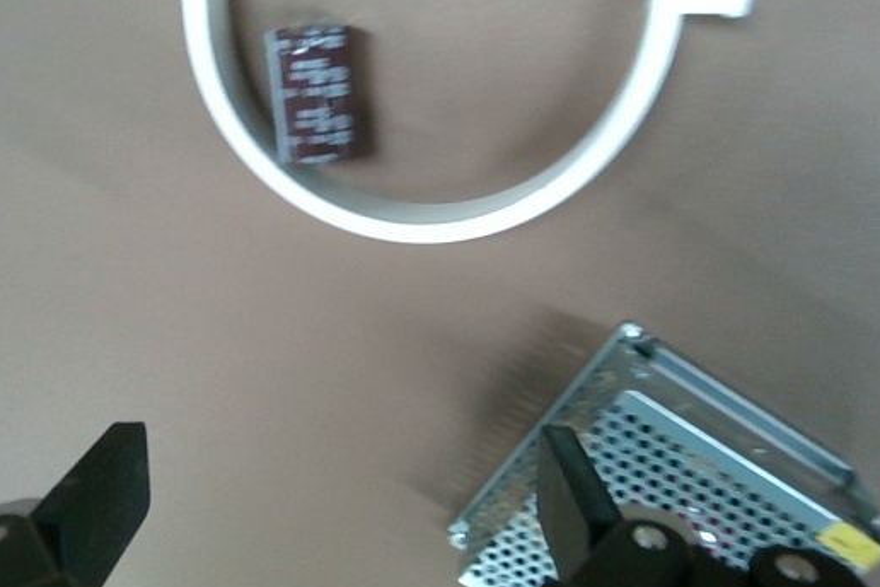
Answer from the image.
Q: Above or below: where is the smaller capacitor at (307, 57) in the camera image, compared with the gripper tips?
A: above
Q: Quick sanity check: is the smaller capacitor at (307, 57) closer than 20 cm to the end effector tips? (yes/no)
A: yes
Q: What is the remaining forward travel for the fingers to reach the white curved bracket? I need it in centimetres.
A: 8.0 cm
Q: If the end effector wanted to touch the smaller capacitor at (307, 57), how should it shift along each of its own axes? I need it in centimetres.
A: 1.5 cm left, then 10.8 cm up, then 6.4 cm forward
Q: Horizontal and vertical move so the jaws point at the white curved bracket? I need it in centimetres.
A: 0.2 cm right, then 5.5 cm up
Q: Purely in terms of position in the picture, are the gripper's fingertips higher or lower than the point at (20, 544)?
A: higher
